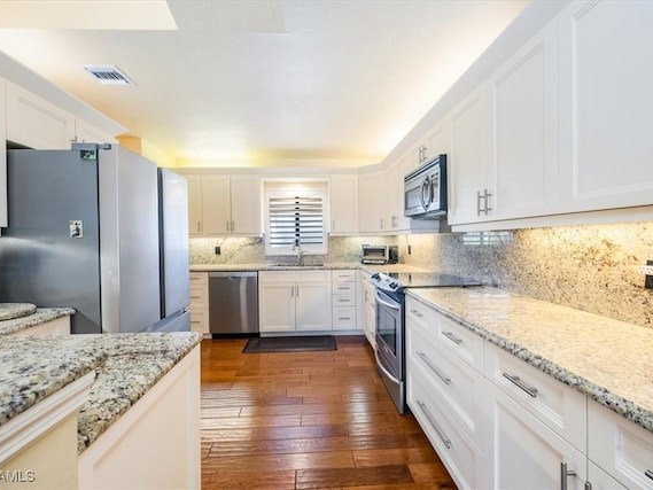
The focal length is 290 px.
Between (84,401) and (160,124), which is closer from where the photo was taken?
(84,401)

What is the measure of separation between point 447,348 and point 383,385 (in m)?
1.27

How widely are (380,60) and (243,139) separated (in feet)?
7.02

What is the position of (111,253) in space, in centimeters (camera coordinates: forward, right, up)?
(163, -120, -4)

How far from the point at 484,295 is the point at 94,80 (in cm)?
328

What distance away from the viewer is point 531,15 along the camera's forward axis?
1238 mm

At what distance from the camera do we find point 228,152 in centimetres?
418

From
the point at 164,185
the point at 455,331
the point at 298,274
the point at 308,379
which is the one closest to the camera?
the point at 455,331

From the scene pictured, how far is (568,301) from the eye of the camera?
1528 mm

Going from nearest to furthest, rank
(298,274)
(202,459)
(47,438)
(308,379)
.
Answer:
(47,438) → (202,459) → (308,379) → (298,274)

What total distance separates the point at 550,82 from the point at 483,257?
1332mm

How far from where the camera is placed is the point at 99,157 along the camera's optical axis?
1.62 m

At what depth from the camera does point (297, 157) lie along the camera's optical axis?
4478mm

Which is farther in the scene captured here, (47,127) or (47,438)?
(47,127)

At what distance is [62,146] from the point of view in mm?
2003

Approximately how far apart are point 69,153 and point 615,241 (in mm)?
2761

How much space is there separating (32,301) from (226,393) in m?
1.50

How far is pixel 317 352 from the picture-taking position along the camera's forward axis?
337 centimetres

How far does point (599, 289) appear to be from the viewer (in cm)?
136

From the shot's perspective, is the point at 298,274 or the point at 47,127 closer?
the point at 47,127

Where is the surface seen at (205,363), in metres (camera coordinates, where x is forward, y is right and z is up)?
(3.10, -1.28, -1.25)

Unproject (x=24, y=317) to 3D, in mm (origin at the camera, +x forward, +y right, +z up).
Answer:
(1472, -1532, -367)

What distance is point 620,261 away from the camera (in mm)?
1274
